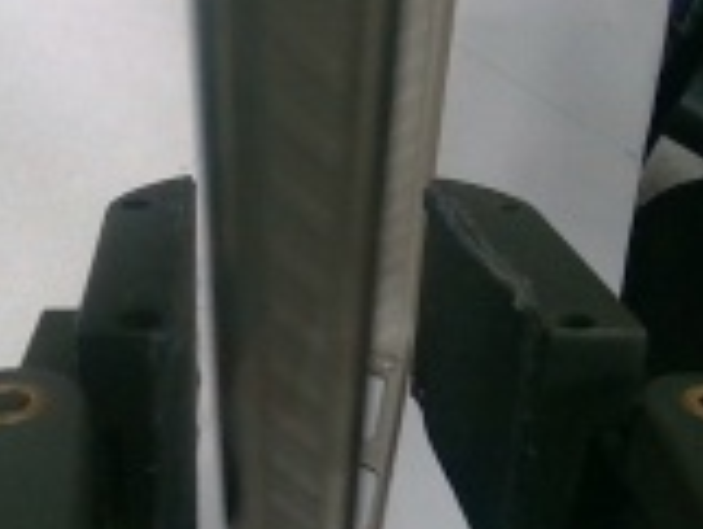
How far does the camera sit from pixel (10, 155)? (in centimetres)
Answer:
I'd say 19.3 cm.
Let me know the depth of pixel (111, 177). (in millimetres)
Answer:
Maybe 202 mm.
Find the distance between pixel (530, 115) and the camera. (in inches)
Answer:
11.2 in from the camera.
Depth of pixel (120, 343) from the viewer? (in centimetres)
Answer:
Around 7.8 cm.
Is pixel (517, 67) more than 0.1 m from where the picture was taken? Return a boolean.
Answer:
true
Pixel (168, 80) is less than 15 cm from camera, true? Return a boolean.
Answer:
false
